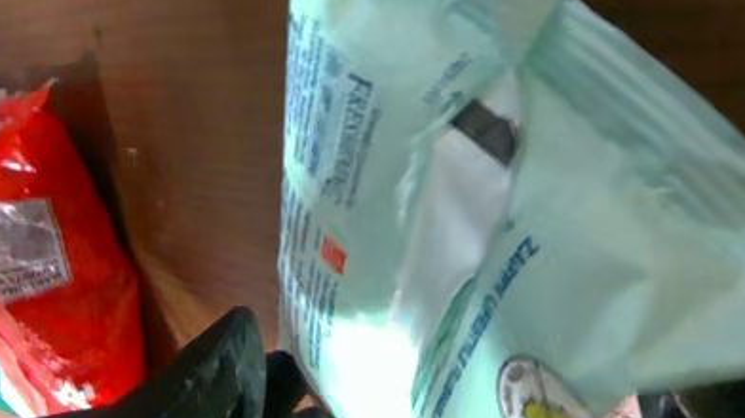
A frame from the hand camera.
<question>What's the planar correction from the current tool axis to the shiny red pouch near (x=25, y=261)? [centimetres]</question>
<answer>12.2 centimetres to the left and 4.1 centimetres down</answer>
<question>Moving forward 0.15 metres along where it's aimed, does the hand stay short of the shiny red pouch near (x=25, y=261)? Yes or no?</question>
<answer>no</answer>
